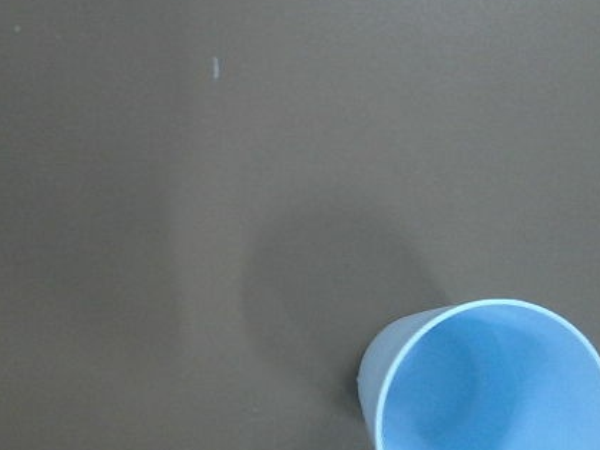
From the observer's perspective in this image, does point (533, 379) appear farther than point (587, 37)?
No

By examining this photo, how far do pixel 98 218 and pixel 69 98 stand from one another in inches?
1.96

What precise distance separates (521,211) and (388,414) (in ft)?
0.341

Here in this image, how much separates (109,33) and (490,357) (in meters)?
0.202

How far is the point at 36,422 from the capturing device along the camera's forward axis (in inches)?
10.27

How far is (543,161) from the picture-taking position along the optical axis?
0.950ft

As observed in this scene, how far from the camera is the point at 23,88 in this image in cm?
26.9

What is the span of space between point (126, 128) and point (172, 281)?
0.065 metres

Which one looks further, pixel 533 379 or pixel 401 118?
pixel 401 118

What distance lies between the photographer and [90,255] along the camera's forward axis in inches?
10.52

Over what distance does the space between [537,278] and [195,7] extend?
18.4 centimetres

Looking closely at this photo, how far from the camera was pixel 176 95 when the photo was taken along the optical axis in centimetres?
27.5

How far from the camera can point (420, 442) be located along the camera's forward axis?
26.9 cm

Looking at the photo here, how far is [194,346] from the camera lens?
269 mm

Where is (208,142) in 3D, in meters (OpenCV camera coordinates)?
(-0.038, -0.034, 0.275)

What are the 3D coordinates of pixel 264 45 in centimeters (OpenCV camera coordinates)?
(-1.5, -7.5, 28.0)

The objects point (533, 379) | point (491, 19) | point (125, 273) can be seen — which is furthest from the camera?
point (491, 19)

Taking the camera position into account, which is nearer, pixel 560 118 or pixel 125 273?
pixel 125 273

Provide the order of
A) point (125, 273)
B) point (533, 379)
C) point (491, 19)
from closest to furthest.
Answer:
point (533, 379), point (125, 273), point (491, 19)

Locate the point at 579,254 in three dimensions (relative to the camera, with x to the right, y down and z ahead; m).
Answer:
(0.122, 0.013, 0.288)

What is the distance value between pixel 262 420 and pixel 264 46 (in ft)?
0.506

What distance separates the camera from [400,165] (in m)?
0.283

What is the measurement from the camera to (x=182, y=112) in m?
0.275
